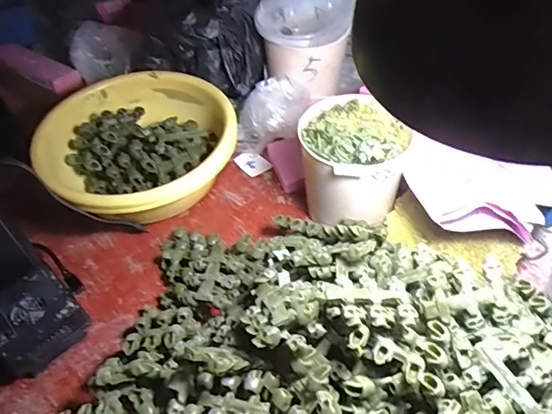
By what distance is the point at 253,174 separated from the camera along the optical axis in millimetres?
587

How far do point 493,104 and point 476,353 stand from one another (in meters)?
0.217

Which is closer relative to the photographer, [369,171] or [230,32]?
[369,171]

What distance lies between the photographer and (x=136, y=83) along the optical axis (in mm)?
589

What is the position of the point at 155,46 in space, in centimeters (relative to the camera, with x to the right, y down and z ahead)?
(-16.1, -21.5, 61.1)

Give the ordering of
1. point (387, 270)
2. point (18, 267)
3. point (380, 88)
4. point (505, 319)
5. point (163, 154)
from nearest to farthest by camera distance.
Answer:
point (380, 88), point (505, 319), point (387, 270), point (18, 267), point (163, 154)

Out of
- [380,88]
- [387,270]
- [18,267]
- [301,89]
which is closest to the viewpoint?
[380,88]

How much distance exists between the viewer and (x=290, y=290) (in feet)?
1.227

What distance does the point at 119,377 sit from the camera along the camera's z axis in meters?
0.374

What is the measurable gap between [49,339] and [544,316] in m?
0.422

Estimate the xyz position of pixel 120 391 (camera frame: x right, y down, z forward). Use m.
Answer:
(-0.130, 0.154, 0.383)

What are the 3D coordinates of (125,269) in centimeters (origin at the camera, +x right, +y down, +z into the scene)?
(-16.4, 6.8, 50.1)

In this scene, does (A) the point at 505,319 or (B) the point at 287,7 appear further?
(B) the point at 287,7

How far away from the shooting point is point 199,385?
363 mm

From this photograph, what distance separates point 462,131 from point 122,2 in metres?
0.823

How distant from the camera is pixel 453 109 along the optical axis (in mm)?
181

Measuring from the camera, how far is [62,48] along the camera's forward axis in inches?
28.75

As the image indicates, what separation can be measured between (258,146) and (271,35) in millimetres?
139

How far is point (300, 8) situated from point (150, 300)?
0.427 meters

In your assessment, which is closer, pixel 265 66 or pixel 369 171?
pixel 369 171

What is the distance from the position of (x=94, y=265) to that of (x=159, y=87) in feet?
0.794

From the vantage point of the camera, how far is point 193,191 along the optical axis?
0.481 meters

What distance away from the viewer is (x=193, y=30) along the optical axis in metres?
0.567
